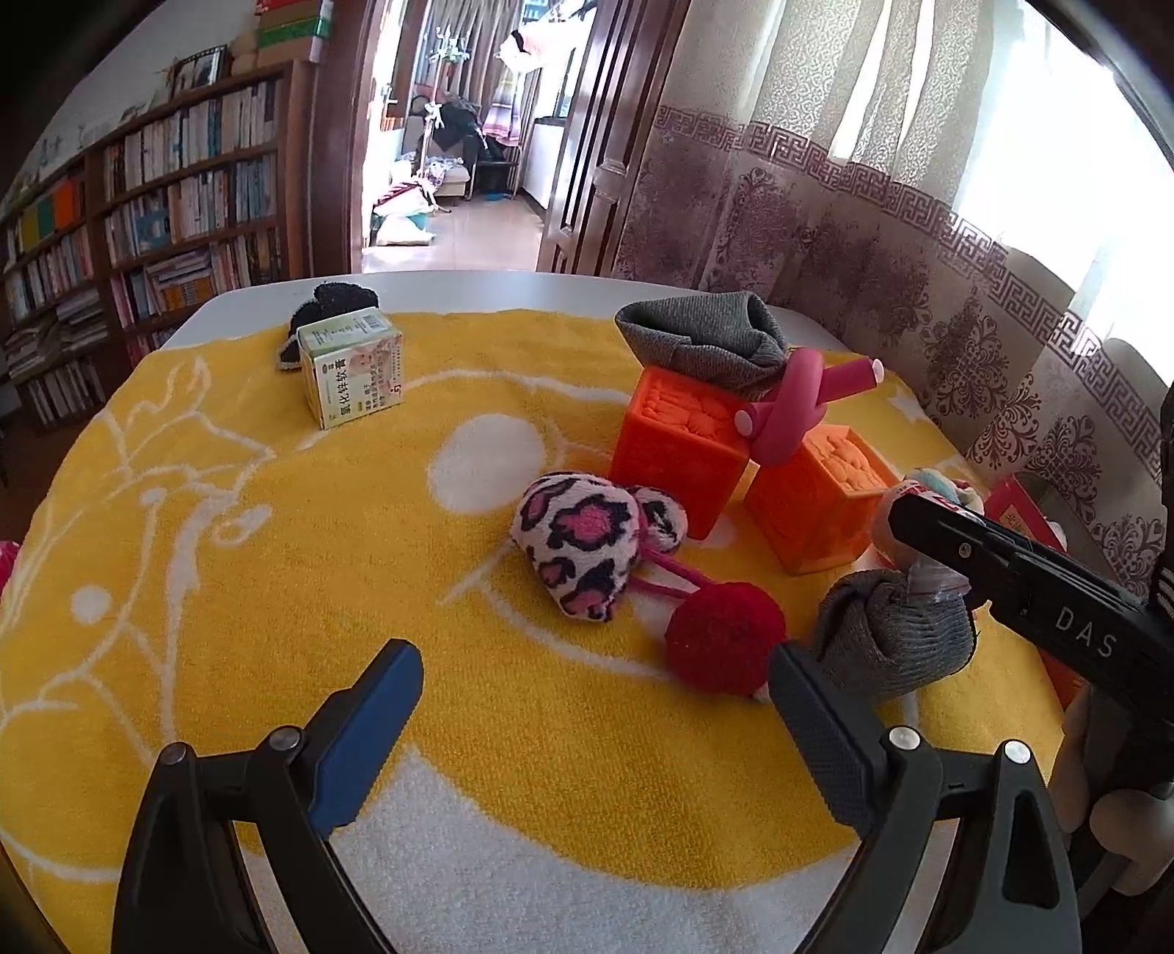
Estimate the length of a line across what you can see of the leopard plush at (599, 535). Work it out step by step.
Actual span ≈ 4.8 cm
Endpoints: (539, 478), (634, 569)
Span in pixels = √((634 - 539)² + (569 - 478)²) = 132 px
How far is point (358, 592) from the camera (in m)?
0.151
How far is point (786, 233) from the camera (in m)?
0.471
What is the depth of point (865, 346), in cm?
47.2
